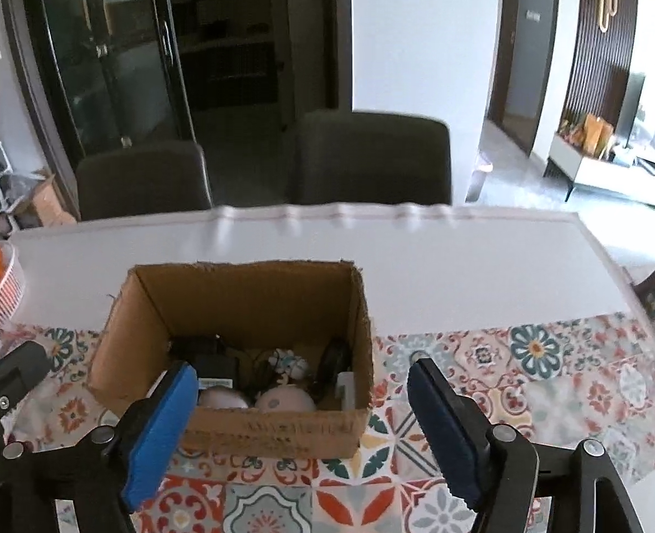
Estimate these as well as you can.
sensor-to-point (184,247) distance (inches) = 22.6
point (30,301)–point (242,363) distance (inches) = 18.6
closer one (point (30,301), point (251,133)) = point (30,301)
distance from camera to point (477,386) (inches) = 15.1
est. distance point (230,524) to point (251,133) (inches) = 110.4
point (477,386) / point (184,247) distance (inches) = 20.5
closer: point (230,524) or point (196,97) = point (230,524)
